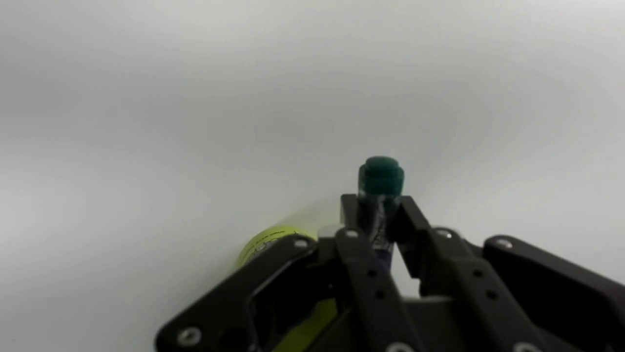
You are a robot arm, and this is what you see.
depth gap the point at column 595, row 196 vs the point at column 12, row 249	7 inches.
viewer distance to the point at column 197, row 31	11 inches.
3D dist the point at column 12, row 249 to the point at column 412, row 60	14 inches.
